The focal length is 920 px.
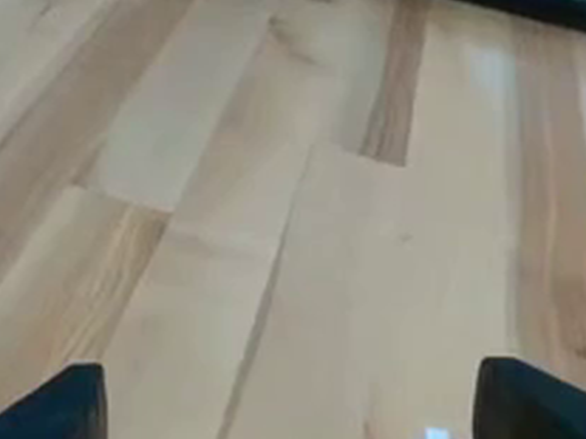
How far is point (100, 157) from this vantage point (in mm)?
381

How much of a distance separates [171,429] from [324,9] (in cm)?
33.4

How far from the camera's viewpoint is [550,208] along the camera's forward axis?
0.425 metres

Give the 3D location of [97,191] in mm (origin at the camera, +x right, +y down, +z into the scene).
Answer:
(-79, -11, 361)

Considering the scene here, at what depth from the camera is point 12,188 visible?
13.80 inches

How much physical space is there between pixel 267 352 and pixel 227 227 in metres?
0.066

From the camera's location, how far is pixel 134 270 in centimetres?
32.9

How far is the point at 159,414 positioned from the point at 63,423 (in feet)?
0.660

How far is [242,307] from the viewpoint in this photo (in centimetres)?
32.7

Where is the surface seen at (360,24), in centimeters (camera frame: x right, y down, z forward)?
(3.7, -11.3, 54.0)

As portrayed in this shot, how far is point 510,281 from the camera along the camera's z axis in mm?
375

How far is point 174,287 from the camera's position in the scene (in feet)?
1.072

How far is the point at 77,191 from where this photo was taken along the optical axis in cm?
35.8

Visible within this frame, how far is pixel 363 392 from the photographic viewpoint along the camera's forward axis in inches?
12.14

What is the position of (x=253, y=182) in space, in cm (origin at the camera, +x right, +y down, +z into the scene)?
(-1.8, -1.5, 39.0)
